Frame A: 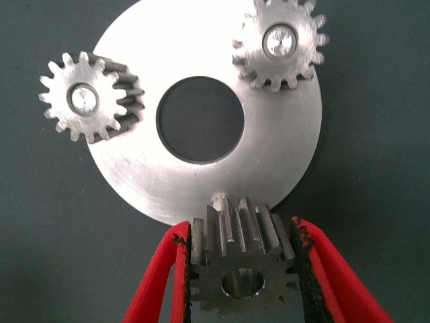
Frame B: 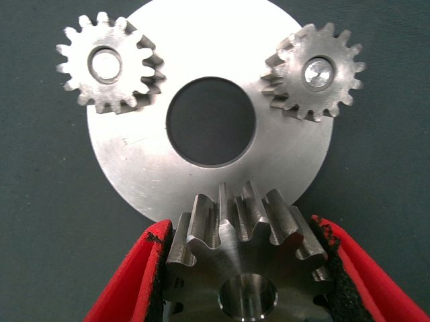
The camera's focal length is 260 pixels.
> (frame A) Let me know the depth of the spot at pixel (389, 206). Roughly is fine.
About 165 mm
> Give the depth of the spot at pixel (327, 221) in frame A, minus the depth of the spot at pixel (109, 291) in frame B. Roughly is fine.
106 mm
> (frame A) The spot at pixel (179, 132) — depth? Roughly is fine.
About 155 mm
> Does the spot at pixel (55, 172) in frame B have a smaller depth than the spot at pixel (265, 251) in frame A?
No
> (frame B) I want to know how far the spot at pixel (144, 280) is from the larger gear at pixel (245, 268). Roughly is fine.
About 27 mm
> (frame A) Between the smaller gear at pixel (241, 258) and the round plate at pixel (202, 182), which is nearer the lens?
The smaller gear
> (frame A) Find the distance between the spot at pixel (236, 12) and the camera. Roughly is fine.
About 131 mm
